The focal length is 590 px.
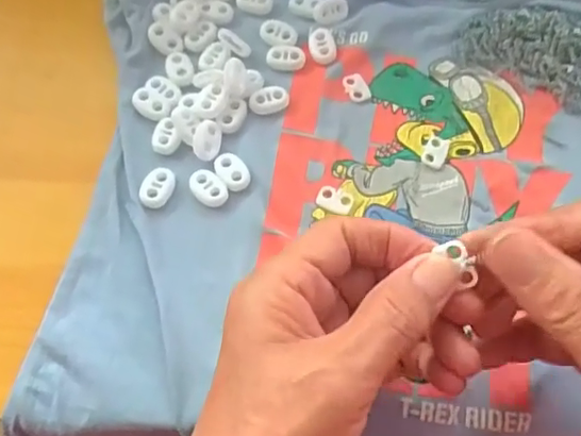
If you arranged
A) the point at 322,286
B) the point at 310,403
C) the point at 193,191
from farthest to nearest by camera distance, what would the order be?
the point at 193,191, the point at 322,286, the point at 310,403

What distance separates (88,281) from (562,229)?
0.693 ft

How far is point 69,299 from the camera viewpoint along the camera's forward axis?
0.284m

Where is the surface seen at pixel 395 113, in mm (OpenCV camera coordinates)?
(59, -59, 332)

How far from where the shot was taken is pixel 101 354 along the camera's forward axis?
0.274 m

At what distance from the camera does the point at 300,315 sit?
0.674ft

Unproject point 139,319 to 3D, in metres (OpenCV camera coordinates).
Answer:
(-0.071, 0.048, 0.279)

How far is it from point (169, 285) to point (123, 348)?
0.035 meters

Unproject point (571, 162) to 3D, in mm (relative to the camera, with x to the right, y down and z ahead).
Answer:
(150, -30, 316)

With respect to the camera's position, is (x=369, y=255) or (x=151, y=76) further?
(x=151, y=76)

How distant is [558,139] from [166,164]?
0.212 meters

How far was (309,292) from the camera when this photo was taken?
8.40 inches

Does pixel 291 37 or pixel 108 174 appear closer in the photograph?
pixel 108 174

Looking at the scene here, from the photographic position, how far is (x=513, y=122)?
1.076ft

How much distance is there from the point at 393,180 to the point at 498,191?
5.4 cm

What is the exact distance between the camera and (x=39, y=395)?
26.3 centimetres

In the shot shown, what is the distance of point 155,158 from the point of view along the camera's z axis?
31.9 centimetres

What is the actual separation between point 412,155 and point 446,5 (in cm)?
10.9

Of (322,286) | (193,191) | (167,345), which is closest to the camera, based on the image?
(322,286)

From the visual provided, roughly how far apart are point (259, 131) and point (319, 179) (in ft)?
0.145

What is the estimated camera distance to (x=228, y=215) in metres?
0.305

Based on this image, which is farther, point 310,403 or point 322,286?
point 322,286

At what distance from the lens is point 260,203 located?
1.007 feet
